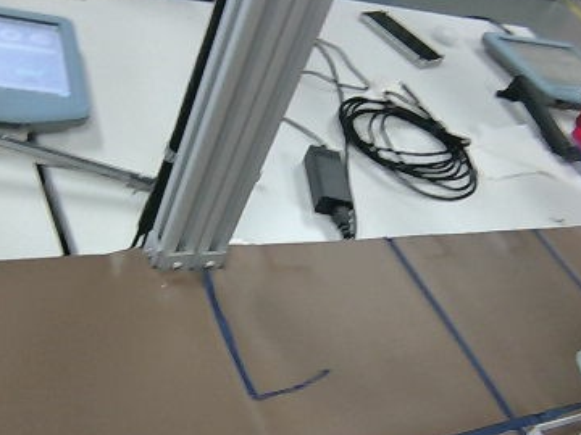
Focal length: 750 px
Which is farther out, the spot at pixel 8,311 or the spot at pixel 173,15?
the spot at pixel 173,15
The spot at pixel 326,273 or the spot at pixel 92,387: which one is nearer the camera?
the spot at pixel 92,387
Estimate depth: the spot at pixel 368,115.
roughly 113.8 centimetres
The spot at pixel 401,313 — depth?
roughly 72.9 centimetres
